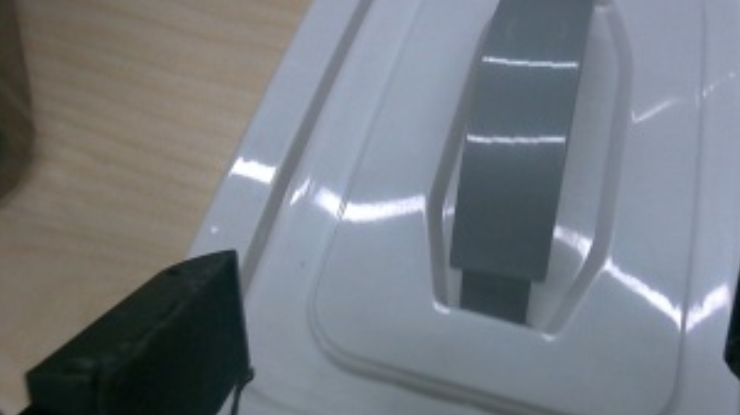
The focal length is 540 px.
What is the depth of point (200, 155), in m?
0.170
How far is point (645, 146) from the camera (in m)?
0.176
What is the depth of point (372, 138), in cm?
17.5
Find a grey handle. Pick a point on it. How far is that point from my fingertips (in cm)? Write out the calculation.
Where the fingertips would meet: at (481, 266), depth ≈ 11.2 cm
Grey handle: at (527, 141), depth ≈ 12.8 cm
Forward = object depth − fingertip depth = 12.8 − 11.2 = 1.6 cm
Right of the fingertips ≈ 1.2 cm
Down from the fingertips ≈ -2.9 cm
Total distance = √(forward² + right² + down²) = √(1.6² + 1.2² + (-2.9)²) = 3.5 cm
